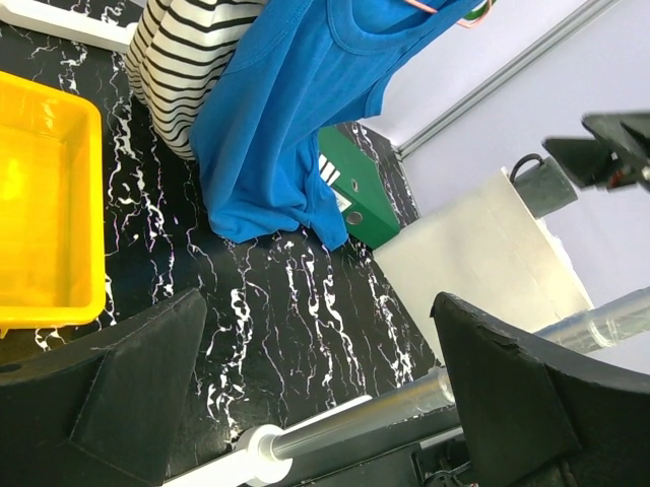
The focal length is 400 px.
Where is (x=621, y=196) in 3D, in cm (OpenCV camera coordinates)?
(59.1, -10.3, 78.6)

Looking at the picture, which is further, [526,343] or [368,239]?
[368,239]

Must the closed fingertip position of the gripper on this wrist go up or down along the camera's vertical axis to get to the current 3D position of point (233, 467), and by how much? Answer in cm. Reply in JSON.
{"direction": "down", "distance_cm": 19.7}

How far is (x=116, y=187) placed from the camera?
0.465 m

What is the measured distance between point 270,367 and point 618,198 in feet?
2.498

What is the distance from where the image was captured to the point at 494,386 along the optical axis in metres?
0.100

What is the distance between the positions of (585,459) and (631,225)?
0.896 metres

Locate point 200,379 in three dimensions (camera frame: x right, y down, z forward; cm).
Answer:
(-13.6, 14.4, 42.6)

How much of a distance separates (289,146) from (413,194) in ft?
2.023

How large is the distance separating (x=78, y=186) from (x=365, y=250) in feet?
1.618

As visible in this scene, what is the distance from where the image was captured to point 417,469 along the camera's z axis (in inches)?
22.70

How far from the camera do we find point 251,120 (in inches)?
14.96

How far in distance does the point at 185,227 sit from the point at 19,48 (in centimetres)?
28.1

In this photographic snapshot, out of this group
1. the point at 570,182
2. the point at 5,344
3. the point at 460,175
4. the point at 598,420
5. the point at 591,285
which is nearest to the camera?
the point at 598,420

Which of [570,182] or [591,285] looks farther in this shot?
[591,285]

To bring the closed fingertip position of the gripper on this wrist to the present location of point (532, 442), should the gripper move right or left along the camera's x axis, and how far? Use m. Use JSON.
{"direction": "right", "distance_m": 0.045}

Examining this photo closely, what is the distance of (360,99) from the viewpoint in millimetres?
517

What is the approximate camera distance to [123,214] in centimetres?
45.5

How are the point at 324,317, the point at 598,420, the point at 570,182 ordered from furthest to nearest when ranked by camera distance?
the point at 570,182, the point at 324,317, the point at 598,420

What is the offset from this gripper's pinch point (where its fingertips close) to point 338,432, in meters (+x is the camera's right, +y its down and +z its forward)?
(0.012, 0.142, 0.193)

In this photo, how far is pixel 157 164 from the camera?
20.53 inches

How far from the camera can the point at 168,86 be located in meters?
0.358

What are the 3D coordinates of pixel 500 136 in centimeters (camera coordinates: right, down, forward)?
(43.2, -27.6, 97.9)

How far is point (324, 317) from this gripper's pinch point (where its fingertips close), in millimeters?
461

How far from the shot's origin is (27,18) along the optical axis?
46.9cm

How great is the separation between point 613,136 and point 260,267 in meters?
0.446

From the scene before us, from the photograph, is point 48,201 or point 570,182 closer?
point 48,201
